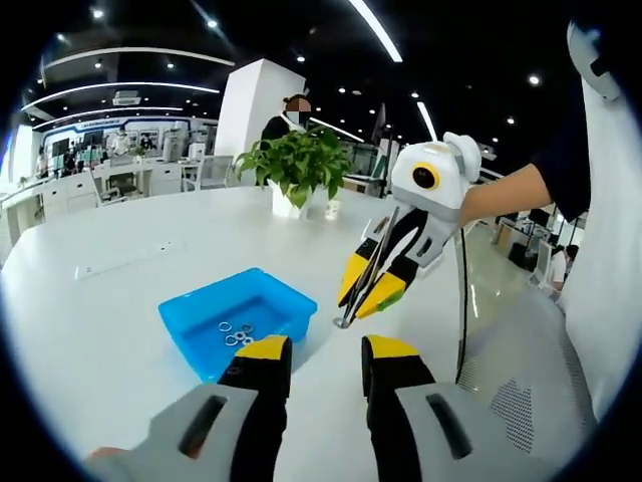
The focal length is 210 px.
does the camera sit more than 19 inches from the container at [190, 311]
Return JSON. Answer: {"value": false}
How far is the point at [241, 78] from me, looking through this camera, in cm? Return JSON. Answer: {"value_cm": 257.6}
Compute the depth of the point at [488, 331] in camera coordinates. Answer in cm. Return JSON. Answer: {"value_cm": 25.1}
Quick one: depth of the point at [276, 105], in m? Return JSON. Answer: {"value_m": 2.910}
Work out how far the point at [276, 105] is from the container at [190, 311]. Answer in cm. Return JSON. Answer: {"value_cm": 361.3}
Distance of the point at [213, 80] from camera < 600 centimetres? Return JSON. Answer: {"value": true}
